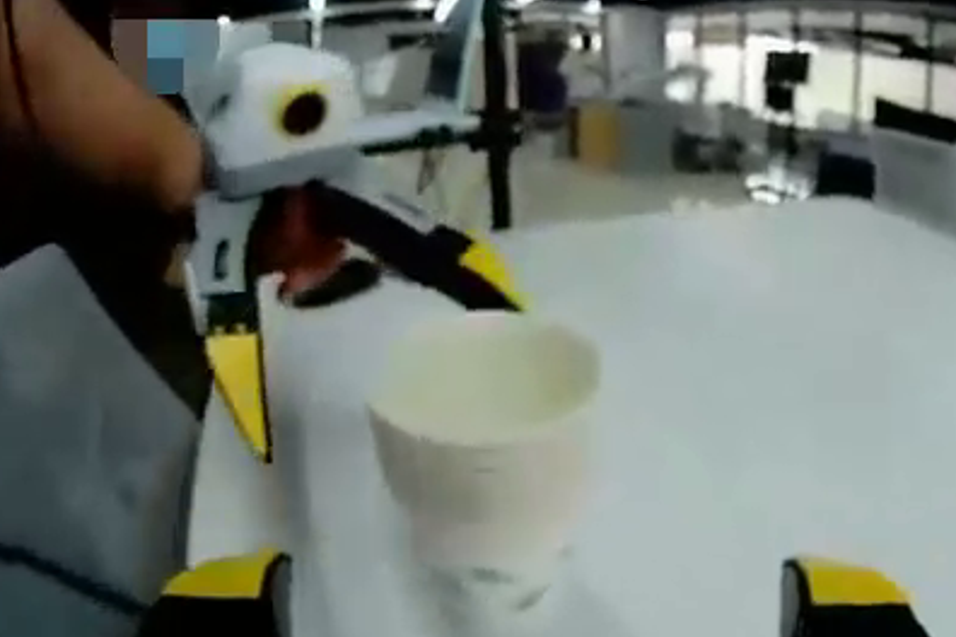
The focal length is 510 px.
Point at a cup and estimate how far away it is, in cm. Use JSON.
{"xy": [486, 392], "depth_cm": 17.1}
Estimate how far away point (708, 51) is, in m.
4.965
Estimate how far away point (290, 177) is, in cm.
21.5
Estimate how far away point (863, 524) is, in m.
0.217
